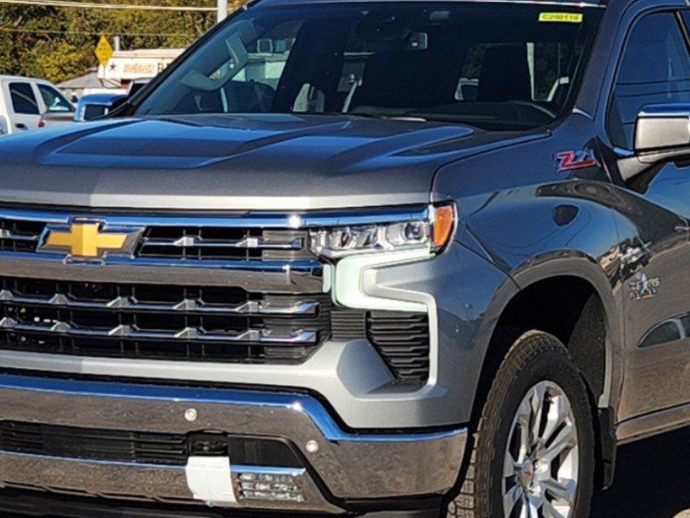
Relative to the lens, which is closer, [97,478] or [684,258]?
[97,478]

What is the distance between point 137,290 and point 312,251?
1.81 ft

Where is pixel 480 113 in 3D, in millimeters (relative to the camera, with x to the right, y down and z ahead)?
(463, -497, 6920)

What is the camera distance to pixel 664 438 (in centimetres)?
993

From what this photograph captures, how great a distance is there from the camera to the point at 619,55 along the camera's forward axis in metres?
7.18

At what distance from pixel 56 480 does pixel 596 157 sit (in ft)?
6.88

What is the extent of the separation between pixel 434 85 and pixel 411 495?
1.84 meters

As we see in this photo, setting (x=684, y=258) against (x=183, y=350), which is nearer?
(x=183, y=350)

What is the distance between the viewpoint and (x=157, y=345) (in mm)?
5881

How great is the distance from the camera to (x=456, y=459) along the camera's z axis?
586 cm

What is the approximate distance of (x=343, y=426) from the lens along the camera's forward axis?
18.7 feet

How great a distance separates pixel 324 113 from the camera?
7133mm

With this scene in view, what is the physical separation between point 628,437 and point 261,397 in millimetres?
1815

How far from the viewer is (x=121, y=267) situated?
588cm

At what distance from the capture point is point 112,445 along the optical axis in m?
5.89

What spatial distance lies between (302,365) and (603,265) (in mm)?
1343

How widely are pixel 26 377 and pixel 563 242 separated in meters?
1.71

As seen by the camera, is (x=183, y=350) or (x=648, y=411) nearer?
(x=183, y=350)

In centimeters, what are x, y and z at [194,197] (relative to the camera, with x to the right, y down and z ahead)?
(-43, -18, 583)

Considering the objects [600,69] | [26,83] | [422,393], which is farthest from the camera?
[26,83]

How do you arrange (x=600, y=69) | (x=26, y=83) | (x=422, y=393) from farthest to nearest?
1. (x=26, y=83)
2. (x=600, y=69)
3. (x=422, y=393)

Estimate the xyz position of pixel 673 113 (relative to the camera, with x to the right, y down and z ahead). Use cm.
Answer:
(112, -50, 691)

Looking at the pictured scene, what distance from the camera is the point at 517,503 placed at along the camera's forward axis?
247 inches
